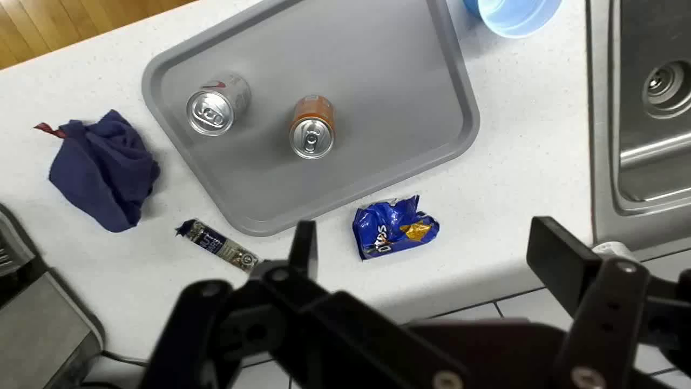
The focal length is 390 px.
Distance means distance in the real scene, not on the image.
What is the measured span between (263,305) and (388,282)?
0.63m

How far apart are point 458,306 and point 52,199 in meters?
0.71

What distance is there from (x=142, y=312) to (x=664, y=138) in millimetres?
975

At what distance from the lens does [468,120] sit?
575 millimetres

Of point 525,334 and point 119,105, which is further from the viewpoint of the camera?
point 119,105

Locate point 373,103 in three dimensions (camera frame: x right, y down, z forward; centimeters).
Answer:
(3.4, -12.4, 56.4)

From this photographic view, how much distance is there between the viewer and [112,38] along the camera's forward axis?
512 mm

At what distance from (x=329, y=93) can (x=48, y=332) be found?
577 mm

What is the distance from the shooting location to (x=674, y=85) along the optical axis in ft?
2.17

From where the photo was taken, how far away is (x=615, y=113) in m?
0.59

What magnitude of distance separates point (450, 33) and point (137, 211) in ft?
1.62

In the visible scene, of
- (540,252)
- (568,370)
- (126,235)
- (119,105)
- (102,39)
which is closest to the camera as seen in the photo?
(568,370)

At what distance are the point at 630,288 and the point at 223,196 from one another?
581 mm

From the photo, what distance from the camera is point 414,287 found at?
0.72 m

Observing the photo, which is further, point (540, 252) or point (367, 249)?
point (367, 249)

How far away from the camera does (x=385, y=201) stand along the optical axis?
626mm

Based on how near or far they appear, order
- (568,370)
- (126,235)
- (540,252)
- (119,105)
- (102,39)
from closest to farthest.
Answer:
(568,370) < (540,252) < (102,39) < (119,105) < (126,235)

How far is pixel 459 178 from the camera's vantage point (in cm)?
62.8

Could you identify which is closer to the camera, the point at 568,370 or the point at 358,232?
the point at 568,370

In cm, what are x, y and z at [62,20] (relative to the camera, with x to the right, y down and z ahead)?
(-94.2, -55.8, 129.7)

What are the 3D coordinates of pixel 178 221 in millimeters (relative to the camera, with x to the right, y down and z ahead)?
(-276, 51, 637)

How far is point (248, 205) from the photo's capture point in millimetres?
629

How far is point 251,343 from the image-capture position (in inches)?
4.19
